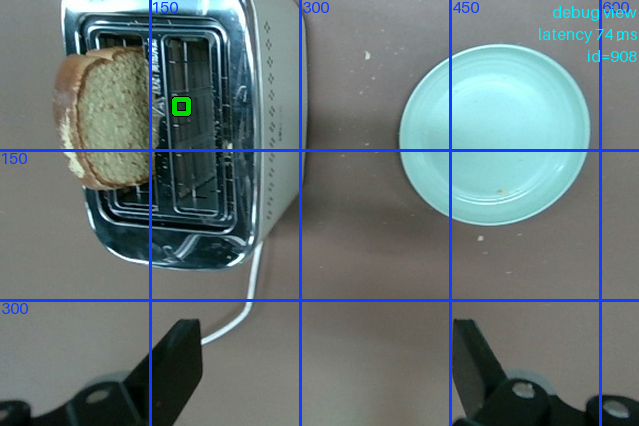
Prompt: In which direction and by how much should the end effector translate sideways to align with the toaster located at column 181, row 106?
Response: Left 13.0 cm

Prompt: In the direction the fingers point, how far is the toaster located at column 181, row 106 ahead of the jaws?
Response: 18.7 cm

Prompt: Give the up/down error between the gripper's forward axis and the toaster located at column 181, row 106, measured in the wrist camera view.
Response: Up 9.4 cm

